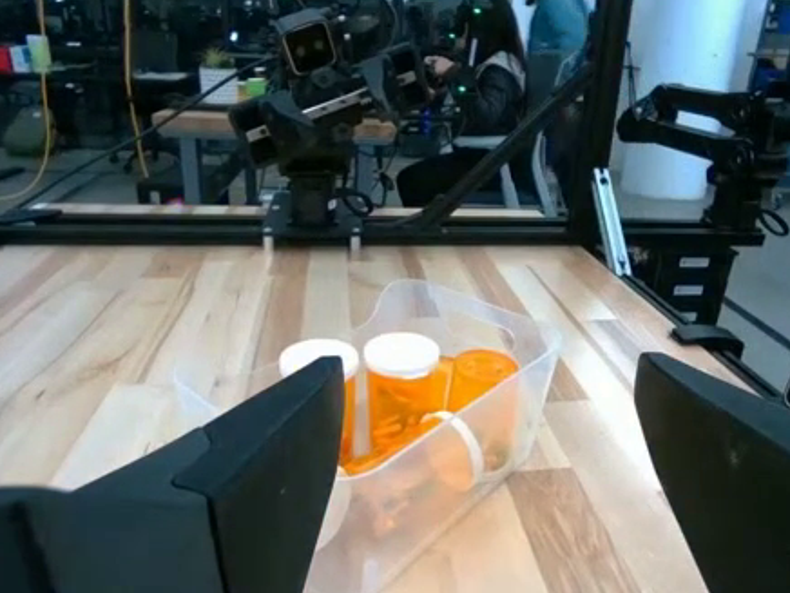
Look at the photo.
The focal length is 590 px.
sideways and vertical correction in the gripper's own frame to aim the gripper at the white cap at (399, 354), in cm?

left: 3.8 centimeters and down: 11.1 centimeters

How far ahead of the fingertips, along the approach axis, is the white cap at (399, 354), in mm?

227 millimeters

